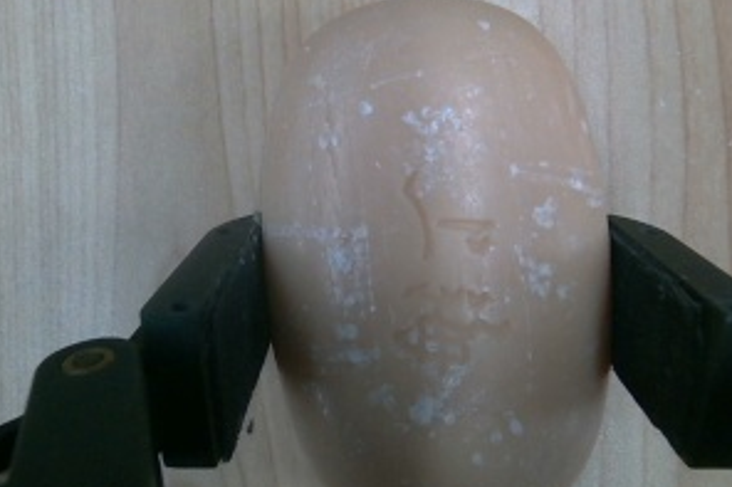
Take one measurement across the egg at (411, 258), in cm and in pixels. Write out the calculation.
Real size ≈ 5.2 cm
Edges: (265, 263), (606, 252)
Apparent size = sqrt((606 - 265)^2 + (263 - 252)^2) = 341 px
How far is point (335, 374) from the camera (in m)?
0.075
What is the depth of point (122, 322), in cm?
10.7
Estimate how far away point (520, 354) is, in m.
0.073
